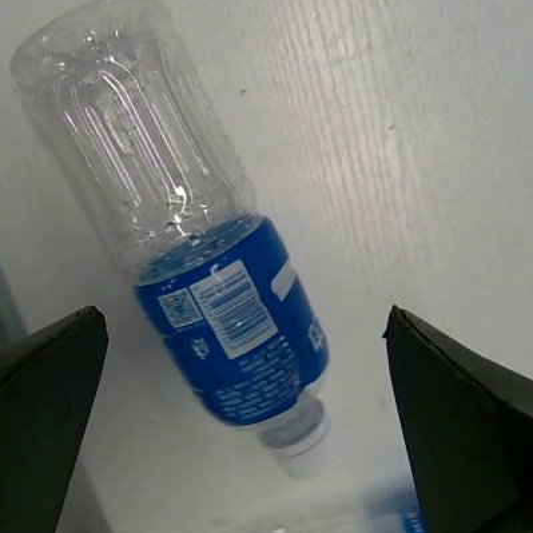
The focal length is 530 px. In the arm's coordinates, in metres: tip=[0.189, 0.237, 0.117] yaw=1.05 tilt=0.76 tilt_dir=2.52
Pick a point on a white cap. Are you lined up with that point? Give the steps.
White cap: at (303, 458)
Spot straight below the gripper: (240, 289)
Offset right in the picture ≈ 0.030 m
Offset up in the picture ≈ -0.082 m
Picture right, in the arm's axes = (cos(yaw), sin(yaw)) = (cos(1.05), sin(1.05)) = (0.498, 0.867)
Picture up, in the arm's axes = (-sin(yaw), cos(yaw)) = (-0.867, 0.498)
Move = offset right · picture right + offset up · picture up = 0.030 · (0.498, 0.867) + (-0.082) · (-0.867, 0.498) = (0.086, -0.015) m
Target = tip + move = (0.189, 0.237) + (0.086, -0.015) = (0.275, 0.222) m
Distance to move = √(0.086² + (-0.015)²) = 0.087 m
Lined up (within 0.02 m)? 0.087 ≥ 0.02, so no
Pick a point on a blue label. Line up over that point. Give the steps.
Blue label: at (233, 315)
Spot straight below the gripper: (240, 289)
Offset right in the picture ≈ -0.002 m
Offset up in the picture ≈ -0.010 m
Picture right, in the arm's axes = (cos(yaw), sin(yaw)) = (cos(1.05), sin(1.05)) = (0.498, 0.867)
Picture up, in the arm's axes = (-sin(yaw), cos(yaw)) = (-0.867, 0.498)
Move = offset right · picture right + offset up · picture up = -0.002 · (0.498, 0.867) + (-0.010) · (-0.867, 0.498) = (0.008, -0.007) m
Target = tip + move = (0.189, 0.237) + (0.008, -0.007) = (0.197, 0.230) m
Distance to move = √(0.008² + (-0.007)²) = 0.011 m
Lined up to begin with (within 0.02 m)? 0.011 < 0.02, so yes
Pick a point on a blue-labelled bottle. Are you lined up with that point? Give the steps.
Blue-labelled bottle: at (116, 104)
Spot straight below the gripper: (240, 289)
Offset right in the picture ≈ -0.053 m
Offset up in the picture ≈ 0.073 m
Picture right, in the arm's axes = (cos(yaw), sin(yaw)) = (cos(1.05), sin(1.05)) = (0.498, 0.867)
Picture up, in the arm's axes = (-sin(yaw), cos(yaw)) = (-0.867, 0.498)
Move = offset right · picture right + offset up · picture up = -0.053 · (0.498, 0.867) + 0.073 · (-0.867, 0.498) = (-0.090, -0.010) m
Target = tip + move = (0.189, 0.237) + (-0.090, -0.010) = (0.099, 0.227) m
Distance to move = √((-0.090)² + (-0.010)²) = 0.091 m
Lined up (within 0.02 m)? 0.091 ≥ 0.02, so no
